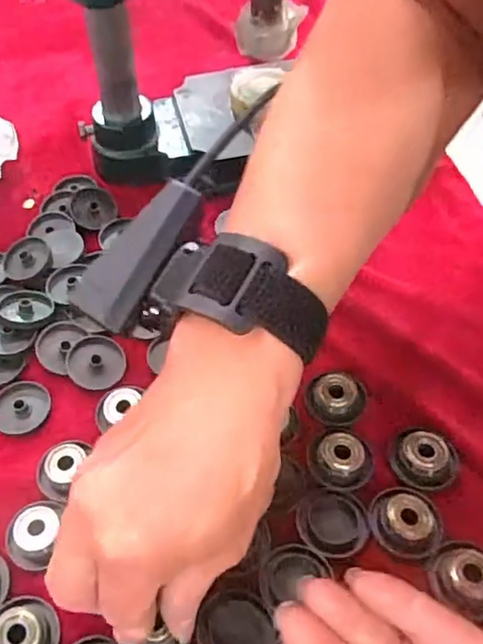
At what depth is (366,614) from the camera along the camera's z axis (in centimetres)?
21.9

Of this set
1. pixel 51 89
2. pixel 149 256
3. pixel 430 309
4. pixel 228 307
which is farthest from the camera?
pixel 51 89

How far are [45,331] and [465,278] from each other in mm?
260

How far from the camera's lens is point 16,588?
271 mm

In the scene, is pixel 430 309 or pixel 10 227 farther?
pixel 10 227

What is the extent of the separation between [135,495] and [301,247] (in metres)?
0.106

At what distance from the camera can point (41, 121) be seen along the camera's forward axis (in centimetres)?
51.1

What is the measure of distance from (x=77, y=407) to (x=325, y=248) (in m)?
0.175

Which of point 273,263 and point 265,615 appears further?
point 265,615

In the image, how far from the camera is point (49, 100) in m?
0.520

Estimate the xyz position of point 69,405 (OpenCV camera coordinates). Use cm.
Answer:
(-9.6, 4.7, 33.2)

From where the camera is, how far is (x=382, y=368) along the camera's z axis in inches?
13.48

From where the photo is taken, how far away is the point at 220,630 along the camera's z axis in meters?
0.259

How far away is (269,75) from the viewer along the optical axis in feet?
1.511

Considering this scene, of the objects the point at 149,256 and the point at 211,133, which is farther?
the point at 211,133

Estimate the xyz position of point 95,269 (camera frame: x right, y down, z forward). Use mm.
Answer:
(-62, -22, 253)

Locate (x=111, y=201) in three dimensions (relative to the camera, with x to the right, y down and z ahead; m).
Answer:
(-0.094, -0.085, 0.431)

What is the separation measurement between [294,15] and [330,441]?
0.881 ft

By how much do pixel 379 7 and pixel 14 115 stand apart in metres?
0.380

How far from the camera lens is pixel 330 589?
0.725 feet

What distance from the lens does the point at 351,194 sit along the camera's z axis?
0.756ft

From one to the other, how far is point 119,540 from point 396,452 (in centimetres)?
16.6

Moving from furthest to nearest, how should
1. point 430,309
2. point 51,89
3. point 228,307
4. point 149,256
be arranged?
1. point 51,89
2. point 430,309
3. point 149,256
4. point 228,307
